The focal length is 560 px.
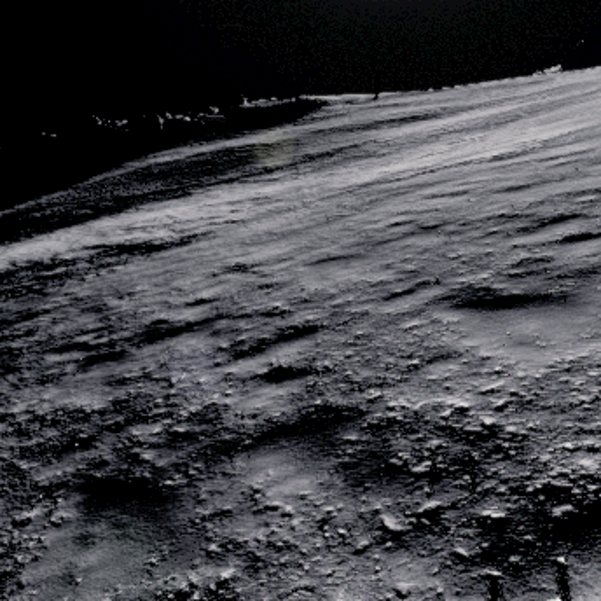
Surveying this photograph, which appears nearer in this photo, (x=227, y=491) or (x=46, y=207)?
(x=227, y=491)

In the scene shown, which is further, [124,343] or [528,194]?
[528,194]

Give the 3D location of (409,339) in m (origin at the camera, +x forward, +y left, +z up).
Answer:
(5.83, -1.06, -0.36)

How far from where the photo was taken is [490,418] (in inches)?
168

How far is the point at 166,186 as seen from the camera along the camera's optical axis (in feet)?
137

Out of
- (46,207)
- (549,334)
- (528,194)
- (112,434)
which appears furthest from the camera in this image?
(46,207)

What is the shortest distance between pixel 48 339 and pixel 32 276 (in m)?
11.0

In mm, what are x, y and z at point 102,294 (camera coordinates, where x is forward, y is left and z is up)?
(13361, 4906, 178)

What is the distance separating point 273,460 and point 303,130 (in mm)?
56576

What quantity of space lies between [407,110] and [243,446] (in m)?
59.0

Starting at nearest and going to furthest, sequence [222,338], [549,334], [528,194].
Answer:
[549,334] → [222,338] → [528,194]

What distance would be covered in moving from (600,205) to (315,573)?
6.98m

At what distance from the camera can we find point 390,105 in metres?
71.1

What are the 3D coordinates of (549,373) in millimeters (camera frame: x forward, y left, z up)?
(4561, -1860, -520)

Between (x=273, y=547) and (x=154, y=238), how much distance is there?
1919 centimetres

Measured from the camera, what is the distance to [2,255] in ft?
89.4

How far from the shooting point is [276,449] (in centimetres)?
472

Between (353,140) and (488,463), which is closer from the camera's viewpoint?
(488,463)

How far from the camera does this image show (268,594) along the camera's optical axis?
134 inches

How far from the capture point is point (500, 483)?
144 inches

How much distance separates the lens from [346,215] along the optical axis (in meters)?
13.7

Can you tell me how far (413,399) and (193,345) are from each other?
3851 mm

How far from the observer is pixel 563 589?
2914 mm
